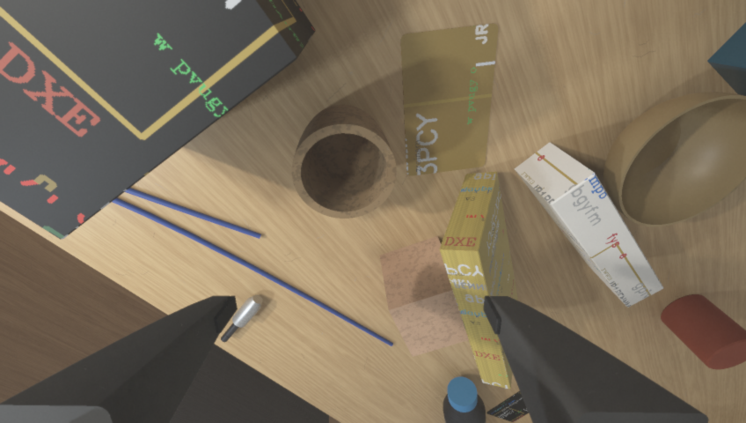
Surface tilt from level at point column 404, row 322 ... 0°
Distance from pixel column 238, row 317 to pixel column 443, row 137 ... 21.3 centimetres
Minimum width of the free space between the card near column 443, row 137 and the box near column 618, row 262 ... 2.2 centimetres
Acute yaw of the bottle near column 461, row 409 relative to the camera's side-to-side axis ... 78°
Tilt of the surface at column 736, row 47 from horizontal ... 90°
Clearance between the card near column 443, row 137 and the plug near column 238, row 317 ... 15.6 centimetres
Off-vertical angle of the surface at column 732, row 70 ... 0°
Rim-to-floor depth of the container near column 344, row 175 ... 4.2 centimetres
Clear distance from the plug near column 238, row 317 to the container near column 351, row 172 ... 12.2 centimetres
